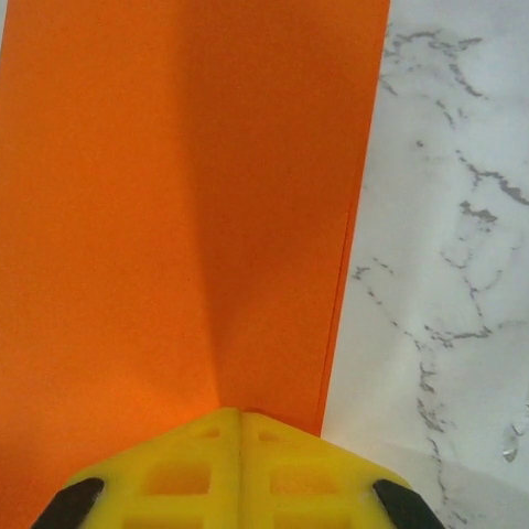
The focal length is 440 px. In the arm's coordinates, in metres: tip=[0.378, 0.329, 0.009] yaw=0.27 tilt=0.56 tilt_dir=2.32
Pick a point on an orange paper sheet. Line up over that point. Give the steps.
Orange paper sheet: at (176, 142)
Where the gripper would land: (243, 433)
Error right in the picture ≈ -0.016 m
Error up in the picture ≈ 0.066 m
Picture right, in the arm's axes = (cos(yaw), sin(yaw)) = (cos(0.27), sin(0.27)) = (0.964, 0.267)
Picture up, in the arm's axes = (-sin(yaw), cos(yaw)) = (-0.267, 0.964)
Move = error right × picture right + error up × picture up = -0.016 × (0.964, 0.267) + 0.066 × (-0.267, 0.964) = (-0.033, 0.059) m
Target = tip + move = (0.378, 0.329) + (-0.033, 0.059) = (0.345, 0.388) m
Distance to move = √((-0.033)² + 0.059²) = 0.068 m
Lined up to begin with (within 0.02 m)? 0.068 ≥ 0.02, so no
